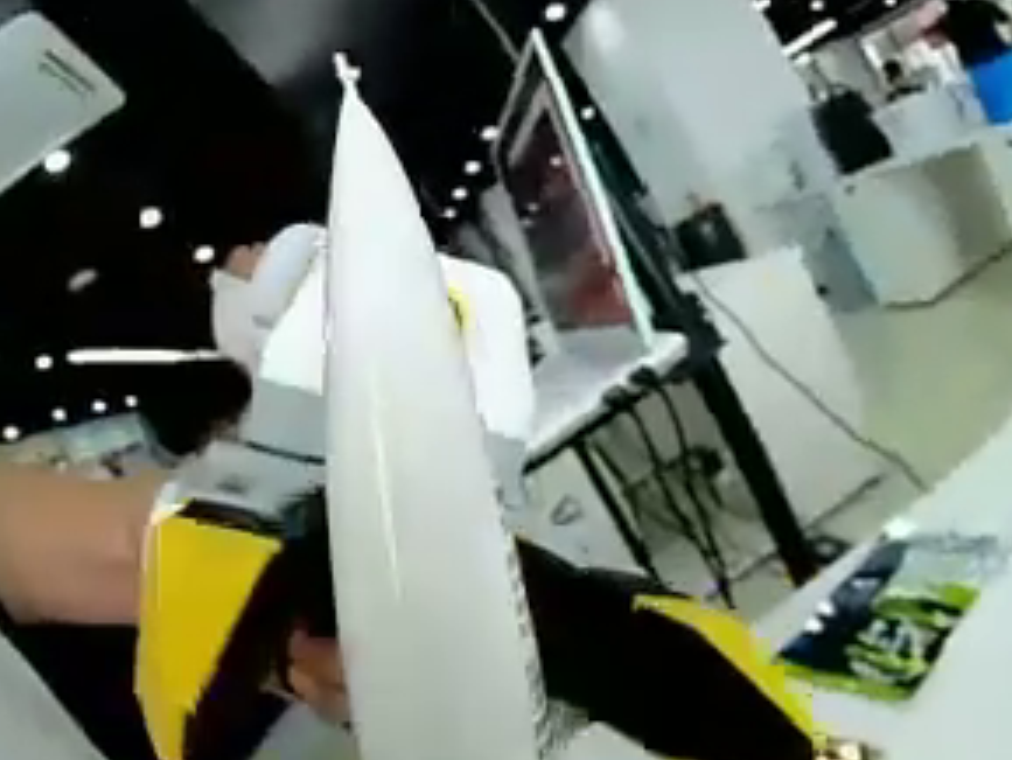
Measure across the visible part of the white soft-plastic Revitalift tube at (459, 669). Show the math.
Physical span: about 2.3 cm
Edge pixels: (347, 686), (538, 658)
Apparent span = sqrt((538 - 347)^2 + (686 - 658)^2) = 193 px
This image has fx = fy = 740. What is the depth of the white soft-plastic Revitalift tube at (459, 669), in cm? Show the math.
Distance from the camera = focal length * physical span / apparent span = 740 * 2.3 / 193 = 8.8 cm
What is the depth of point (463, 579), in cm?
8.7
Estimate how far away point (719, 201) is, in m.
4.29
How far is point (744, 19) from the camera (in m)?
4.06
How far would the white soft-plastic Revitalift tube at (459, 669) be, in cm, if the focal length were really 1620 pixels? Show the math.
Distance from the camera = focal length * physical span / apparent span = 1620 * 2.3 / 193 = 19.3 cm
